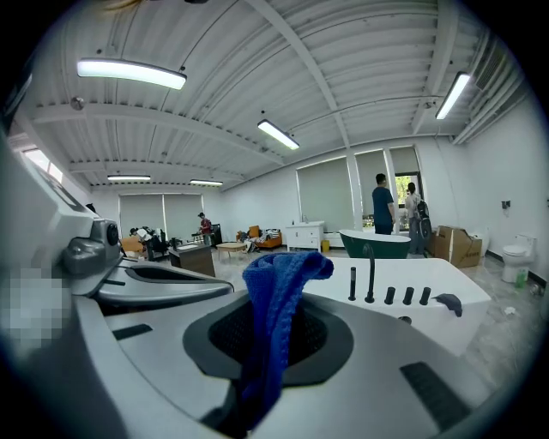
| the spot at pixel [313, 235] distance to camera | 3.31m. |
| the spot at pixel [264, 201] distance to camera | 4.57m. |
| the spot at pixel [355, 241] distance to camera | 1.98m. |
